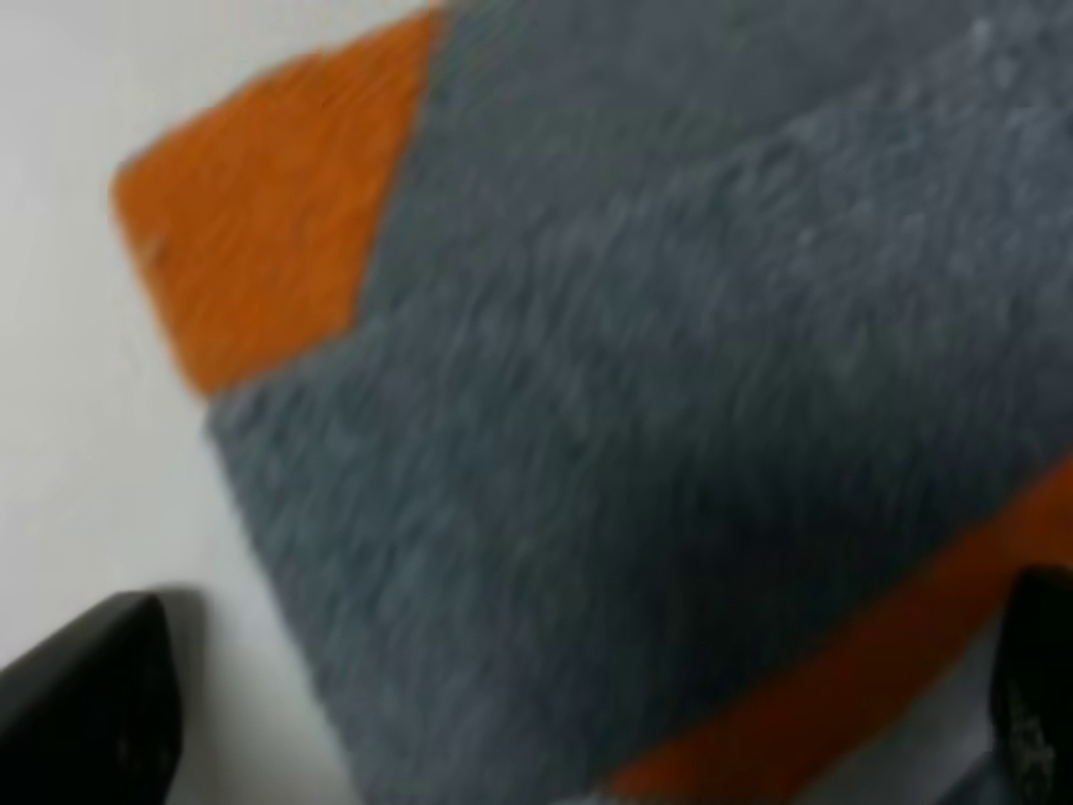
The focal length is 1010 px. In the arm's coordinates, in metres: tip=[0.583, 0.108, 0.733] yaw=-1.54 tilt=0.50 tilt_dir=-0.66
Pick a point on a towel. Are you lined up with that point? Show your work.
Towel: at (671, 436)
Where the gripper would land: (574, 656)
Gap right in the picture ≈ 0.007 m
Gap up in the picture ≈ 0.027 m
Picture right, in the arm's axes = (cos(yaw), sin(yaw)) = (cos(-1.54), sin(-1.54)) = (0.031, -1.000)
Picture up, in the arm's axes = (-sin(yaw), cos(yaw)) = (1.000, 0.031)
Move = gap right · picture right + gap up · picture up = 0.007 · (0.031, -1.000) + 0.027 · (1.000, 0.031) = (0.027, -0.006) m
Goal = tip + move = (0.583, 0.108) + (0.027, -0.006) = (0.610, 0.102) m
Distance to move = √(0.027² + (-0.006)²) = 0.028 m
Lined up (within 0.02 m)? 0.028 ≥ 0.02, so no
